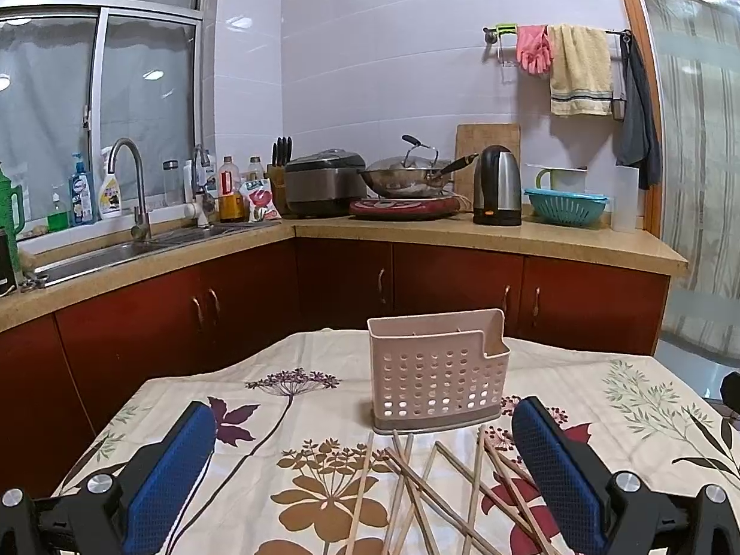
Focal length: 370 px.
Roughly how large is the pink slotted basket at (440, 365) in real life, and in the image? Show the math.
Actual span ≈ 15.5 cm
Opposite edges: (435, 314), (444, 428)
Span in the image = sqrt((444 - 435)^2 + (428 - 314)^2) = 114 px
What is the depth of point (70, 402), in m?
0.603
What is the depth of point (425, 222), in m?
1.034
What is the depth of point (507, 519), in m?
0.312
